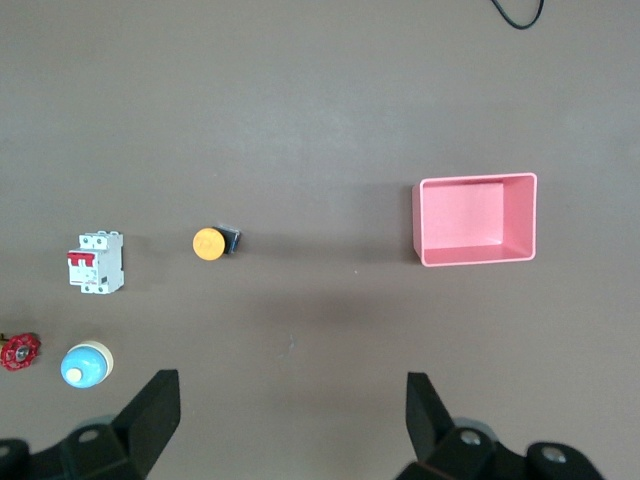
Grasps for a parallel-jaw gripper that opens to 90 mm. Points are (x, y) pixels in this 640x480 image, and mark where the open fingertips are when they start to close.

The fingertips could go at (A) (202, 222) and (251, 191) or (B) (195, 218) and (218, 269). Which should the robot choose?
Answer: B

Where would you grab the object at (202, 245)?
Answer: [[202, 220], [227, 260]]

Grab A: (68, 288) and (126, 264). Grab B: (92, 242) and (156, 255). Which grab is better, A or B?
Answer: A

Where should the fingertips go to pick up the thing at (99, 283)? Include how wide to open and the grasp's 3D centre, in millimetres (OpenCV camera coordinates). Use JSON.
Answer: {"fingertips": [[65, 257], [125, 265]], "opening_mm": 80, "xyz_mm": [-298, 27, 505]}

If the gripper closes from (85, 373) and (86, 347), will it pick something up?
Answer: No

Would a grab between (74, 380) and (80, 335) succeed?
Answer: Yes

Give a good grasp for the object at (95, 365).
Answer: [[71, 340], [110, 381]]

